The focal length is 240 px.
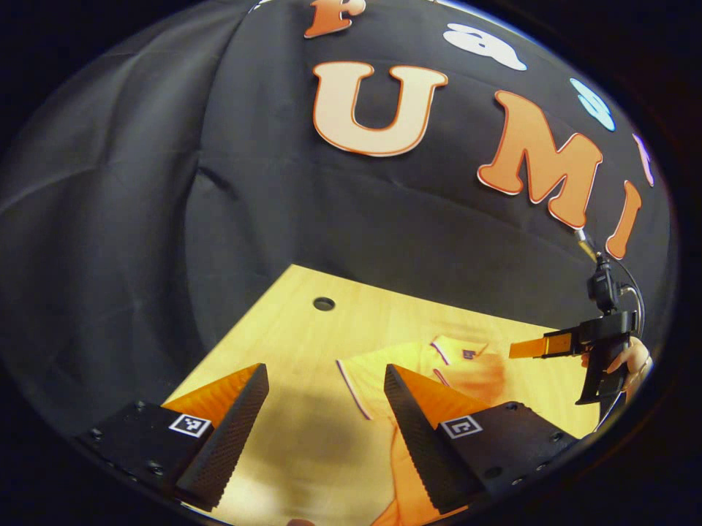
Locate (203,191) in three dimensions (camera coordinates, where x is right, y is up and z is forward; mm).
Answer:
(-403, 231, 530)

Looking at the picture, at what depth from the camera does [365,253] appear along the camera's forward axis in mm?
608

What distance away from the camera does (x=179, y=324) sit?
582 millimetres

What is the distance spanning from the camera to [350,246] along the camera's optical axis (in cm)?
61.0

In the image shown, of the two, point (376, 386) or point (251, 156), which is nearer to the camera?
point (376, 386)

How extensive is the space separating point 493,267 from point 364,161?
429 mm

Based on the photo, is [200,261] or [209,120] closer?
[209,120]

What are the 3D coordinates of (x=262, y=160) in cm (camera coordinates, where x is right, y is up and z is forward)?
(-22.1, 30.5, 52.2)

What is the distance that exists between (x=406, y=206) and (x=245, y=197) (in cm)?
42.0

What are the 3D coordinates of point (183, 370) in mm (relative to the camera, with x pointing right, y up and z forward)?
(-608, -454, 616)

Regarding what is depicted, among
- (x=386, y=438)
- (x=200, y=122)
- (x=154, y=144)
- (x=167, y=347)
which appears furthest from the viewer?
(x=167, y=347)

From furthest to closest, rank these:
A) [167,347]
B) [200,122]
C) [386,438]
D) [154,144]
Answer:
1. [167,347]
2. [200,122]
3. [154,144]
4. [386,438]

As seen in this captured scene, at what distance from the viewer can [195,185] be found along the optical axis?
0.512 meters

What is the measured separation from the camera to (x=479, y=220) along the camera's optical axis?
0.473 m

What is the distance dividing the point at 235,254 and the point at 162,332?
37.5 centimetres

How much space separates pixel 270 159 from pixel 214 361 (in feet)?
1.769

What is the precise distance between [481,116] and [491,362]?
607mm

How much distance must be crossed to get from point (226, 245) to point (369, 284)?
44.3cm

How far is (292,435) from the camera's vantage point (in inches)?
9.11

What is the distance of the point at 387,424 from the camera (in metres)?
0.274

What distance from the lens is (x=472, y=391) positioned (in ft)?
1.096

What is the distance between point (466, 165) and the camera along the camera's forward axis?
1.383ft

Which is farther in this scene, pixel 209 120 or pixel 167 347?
pixel 167 347
